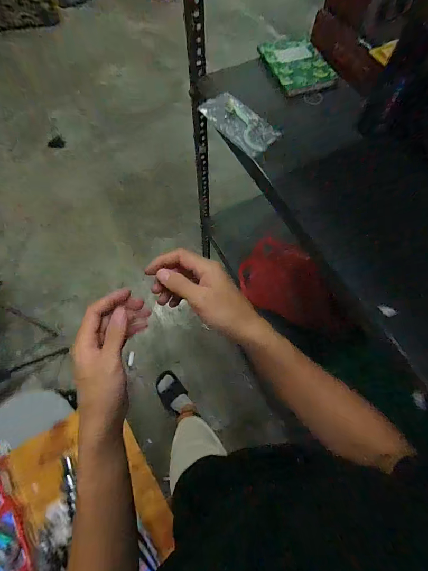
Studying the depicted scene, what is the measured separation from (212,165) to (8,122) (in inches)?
71.82

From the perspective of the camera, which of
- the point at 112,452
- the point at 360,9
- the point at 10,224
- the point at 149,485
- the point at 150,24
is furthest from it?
the point at 150,24

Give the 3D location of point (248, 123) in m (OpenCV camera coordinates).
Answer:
(0.060, -0.283, 0.518)

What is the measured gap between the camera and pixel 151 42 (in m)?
2.23

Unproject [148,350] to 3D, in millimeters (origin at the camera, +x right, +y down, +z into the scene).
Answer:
(-320, 315, 1446)

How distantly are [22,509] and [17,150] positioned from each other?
6.614 feet

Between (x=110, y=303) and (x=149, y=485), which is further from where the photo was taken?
(x=149, y=485)

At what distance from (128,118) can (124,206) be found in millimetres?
1113

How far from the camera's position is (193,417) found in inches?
31.32

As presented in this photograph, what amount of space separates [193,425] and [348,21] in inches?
35.75

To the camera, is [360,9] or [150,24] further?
[150,24]

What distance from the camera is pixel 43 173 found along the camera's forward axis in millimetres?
1946

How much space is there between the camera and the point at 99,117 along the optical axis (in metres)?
2.33

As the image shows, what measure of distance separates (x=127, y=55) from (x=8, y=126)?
1.04m

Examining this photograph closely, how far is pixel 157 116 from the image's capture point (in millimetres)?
2483

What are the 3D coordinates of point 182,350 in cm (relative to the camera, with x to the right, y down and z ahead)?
(-15.5, 31.6, 144.0)

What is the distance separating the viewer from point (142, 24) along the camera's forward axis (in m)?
2.17

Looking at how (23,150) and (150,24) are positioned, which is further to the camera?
(150,24)

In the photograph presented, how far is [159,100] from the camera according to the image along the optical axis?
244.4 centimetres

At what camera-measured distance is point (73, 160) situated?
1993 mm

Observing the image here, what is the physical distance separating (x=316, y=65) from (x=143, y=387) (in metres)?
1.36

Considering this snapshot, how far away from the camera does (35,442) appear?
0.87 metres

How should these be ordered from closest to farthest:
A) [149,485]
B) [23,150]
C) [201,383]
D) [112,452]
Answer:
[112,452], [149,485], [201,383], [23,150]
